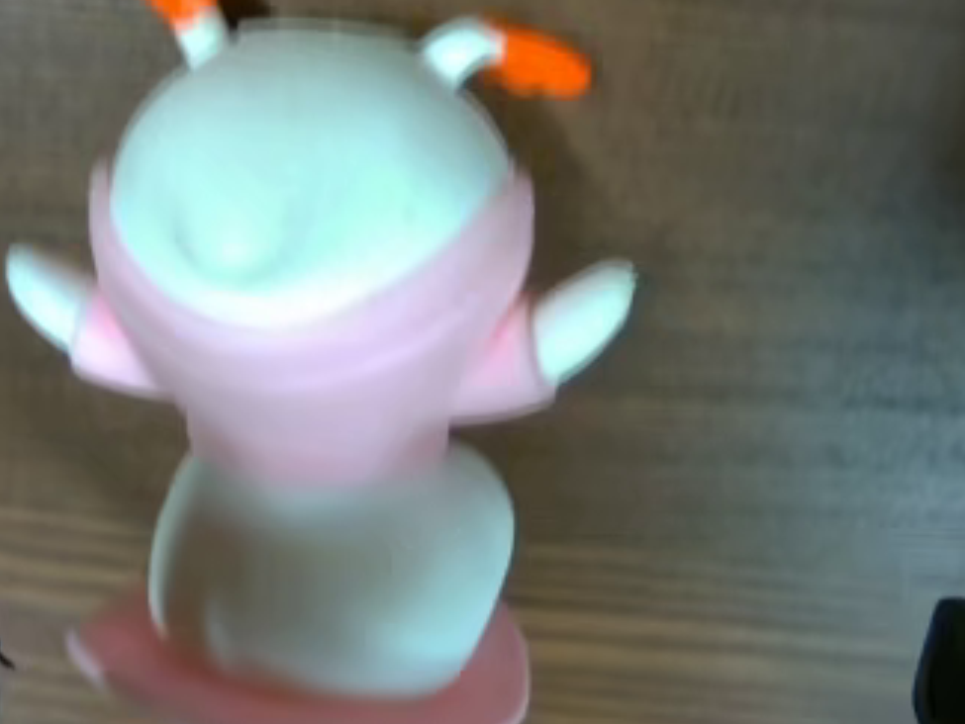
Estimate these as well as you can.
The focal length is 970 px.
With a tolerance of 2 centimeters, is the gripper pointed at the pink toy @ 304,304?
no
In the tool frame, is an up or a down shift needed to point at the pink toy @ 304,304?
It's up.
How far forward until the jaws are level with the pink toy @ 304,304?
It's 20 millimeters.
